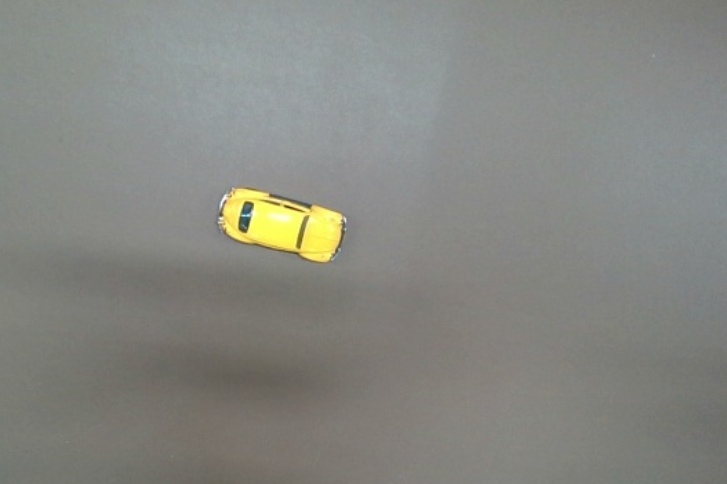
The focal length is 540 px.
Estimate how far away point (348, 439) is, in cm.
54.7
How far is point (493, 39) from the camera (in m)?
0.460
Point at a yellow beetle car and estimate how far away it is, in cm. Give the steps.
Position in the image: (260, 217)
Edges: (220, 208), (341, 240)
Span in pixels = sqrt((341 - 220)**2 + (240 - 208)**2) = 125 px
Actual span ~ 11.0 cm
Distance = focal length * actual span / span in pixels = 540 * 11.0 / 125 = 47.5 cm
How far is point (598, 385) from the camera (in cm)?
55.0
